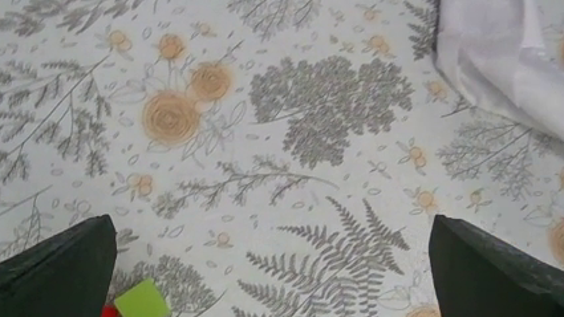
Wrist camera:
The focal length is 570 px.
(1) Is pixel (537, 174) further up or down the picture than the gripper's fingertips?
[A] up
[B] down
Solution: A
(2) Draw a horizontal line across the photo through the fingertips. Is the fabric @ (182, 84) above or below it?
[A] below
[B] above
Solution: B
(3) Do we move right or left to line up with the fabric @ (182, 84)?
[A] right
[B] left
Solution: B
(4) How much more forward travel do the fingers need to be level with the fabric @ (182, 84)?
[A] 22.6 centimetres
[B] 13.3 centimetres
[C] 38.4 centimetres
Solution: A
